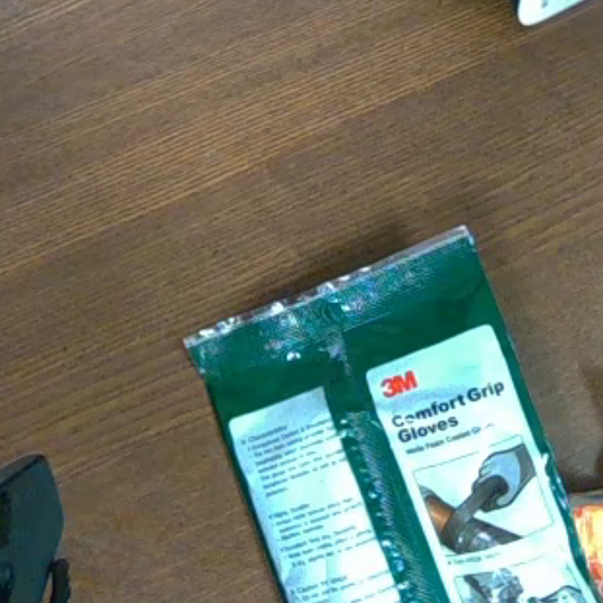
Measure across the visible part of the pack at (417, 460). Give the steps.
Physical size ≈ 13.3 cm
Opposite edges: (255, 520), (535, 417)
Size in pixels = √((535 - 255)² + (520 - 417)²) = 298 px
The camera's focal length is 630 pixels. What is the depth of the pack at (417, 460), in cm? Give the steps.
Depth = focal length · physical size / size in pixels = 630 · 13.3 / 298 = 28.1 cm
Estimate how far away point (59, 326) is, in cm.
30.6
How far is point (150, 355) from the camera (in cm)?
30.4
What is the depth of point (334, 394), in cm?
28.0
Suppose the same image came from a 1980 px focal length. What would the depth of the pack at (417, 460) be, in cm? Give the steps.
Depth = focal length · physical size / size in pixels = 1980 · 13.3 / 298 = 88.4 cm
